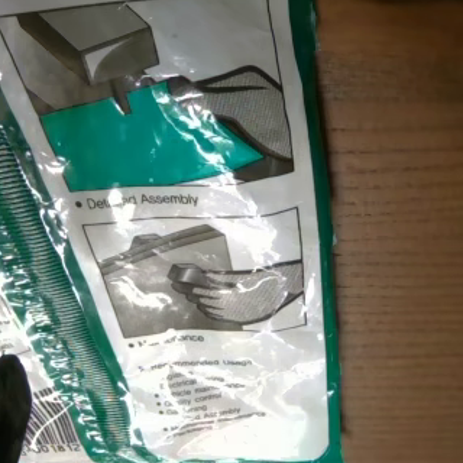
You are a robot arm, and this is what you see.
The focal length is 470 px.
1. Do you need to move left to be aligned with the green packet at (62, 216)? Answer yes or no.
Yes
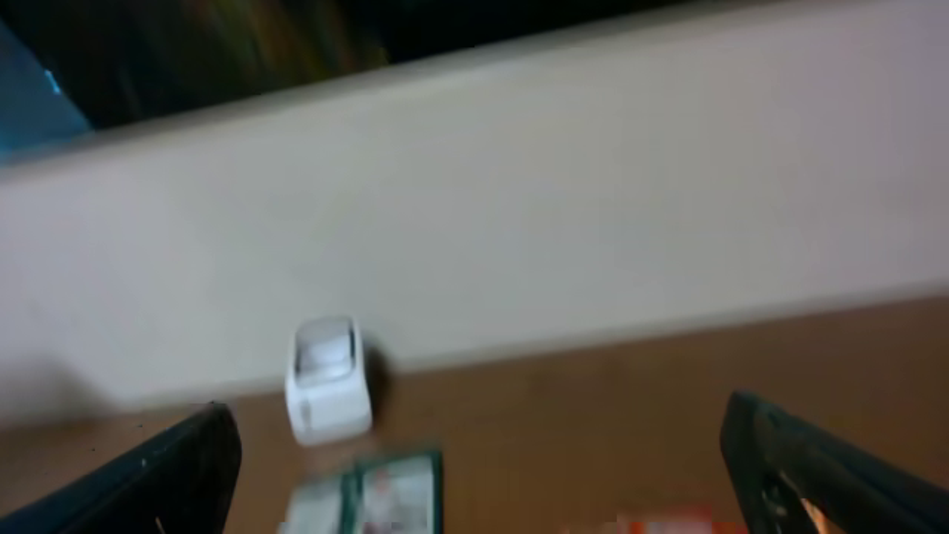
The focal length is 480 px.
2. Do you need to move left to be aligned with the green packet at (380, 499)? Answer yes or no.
Yes
